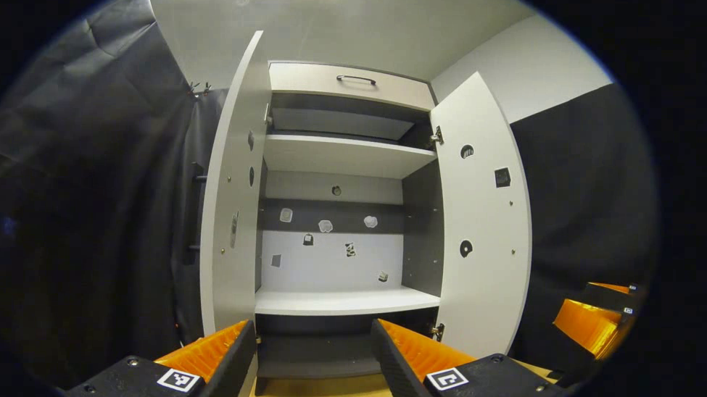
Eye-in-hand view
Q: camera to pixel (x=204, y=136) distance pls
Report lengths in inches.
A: Roughly 8.6in.
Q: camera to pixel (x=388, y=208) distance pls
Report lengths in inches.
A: Roughly 8.2in.
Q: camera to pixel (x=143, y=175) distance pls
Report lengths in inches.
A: Roughly 5.6in.
